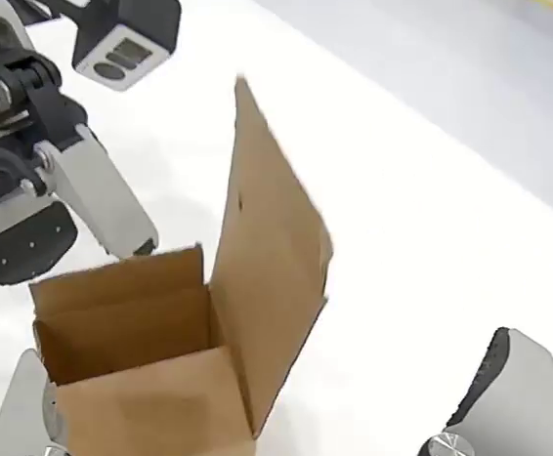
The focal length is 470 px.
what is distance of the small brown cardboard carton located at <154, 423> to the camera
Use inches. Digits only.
6.9
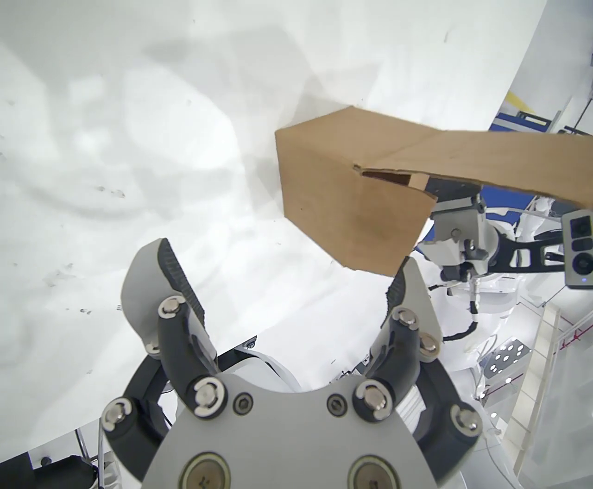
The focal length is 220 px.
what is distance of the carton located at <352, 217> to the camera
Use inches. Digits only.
5.4
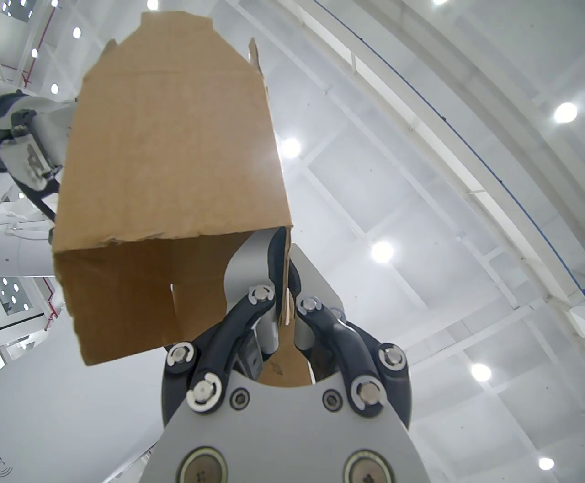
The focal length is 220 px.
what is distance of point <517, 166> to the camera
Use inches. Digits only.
138.1
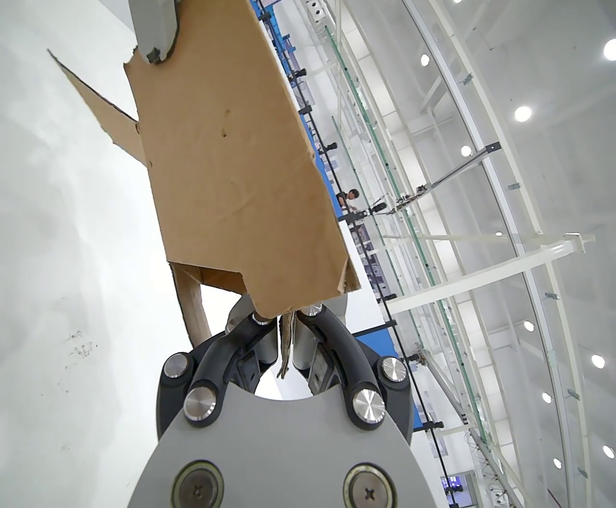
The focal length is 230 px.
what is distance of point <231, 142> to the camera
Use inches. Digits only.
3.5
